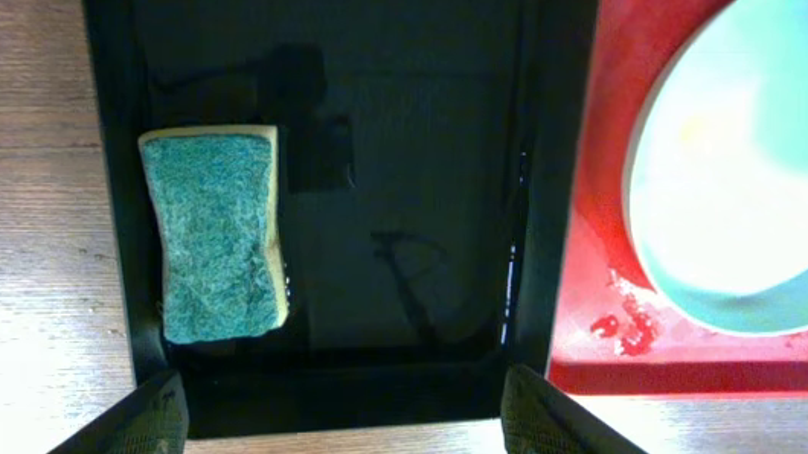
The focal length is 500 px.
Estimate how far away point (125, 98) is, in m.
0.20
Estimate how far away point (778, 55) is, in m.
0.24
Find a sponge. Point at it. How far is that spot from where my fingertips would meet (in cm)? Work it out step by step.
Where the fingertips would meet: pixel (342, 395), depth ~ 9.5 cm
Sponge: pixel (217, 233), depth ~ 20.5 cm
Forward = object depth - fingertip depth = 20.5 - 9.5 = 11.0 cm
Right of the fingertips ~ -5.3 cm
Down from the fingertips ~ -2.8 cm
Total distance = sqrt(forward**2 + right**2 + down**2) = sqrt(11.0**2 + (-5.3)**2 + (-2.8)**2) = 12.5 cm
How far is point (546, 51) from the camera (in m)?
0.22
